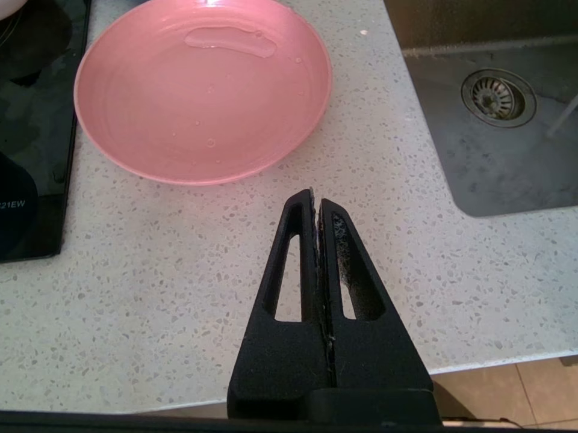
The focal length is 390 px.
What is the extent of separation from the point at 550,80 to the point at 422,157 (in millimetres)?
477

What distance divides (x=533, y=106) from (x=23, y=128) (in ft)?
2.22

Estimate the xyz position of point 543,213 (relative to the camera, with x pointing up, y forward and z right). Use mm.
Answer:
(2, 297, 191)

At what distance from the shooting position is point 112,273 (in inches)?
10.44

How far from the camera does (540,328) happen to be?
0.26 meters

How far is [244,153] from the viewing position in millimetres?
306

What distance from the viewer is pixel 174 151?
30.8 centimetres

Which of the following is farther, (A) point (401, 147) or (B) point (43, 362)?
(A) point (401, 147)

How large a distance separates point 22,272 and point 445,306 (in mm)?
291

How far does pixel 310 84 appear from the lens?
331 mm

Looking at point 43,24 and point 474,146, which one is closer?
point 43,24

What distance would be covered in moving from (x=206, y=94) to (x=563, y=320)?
0.32 meters

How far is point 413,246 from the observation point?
28.1 centimetres

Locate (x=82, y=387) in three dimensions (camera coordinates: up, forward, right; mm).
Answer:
(-106, 234, -127)

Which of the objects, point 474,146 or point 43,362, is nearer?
point 43,362

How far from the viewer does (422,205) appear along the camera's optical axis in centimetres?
29.6

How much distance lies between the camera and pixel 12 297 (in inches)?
10.08

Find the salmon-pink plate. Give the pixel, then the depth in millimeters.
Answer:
[201, 97], 341 millimeters
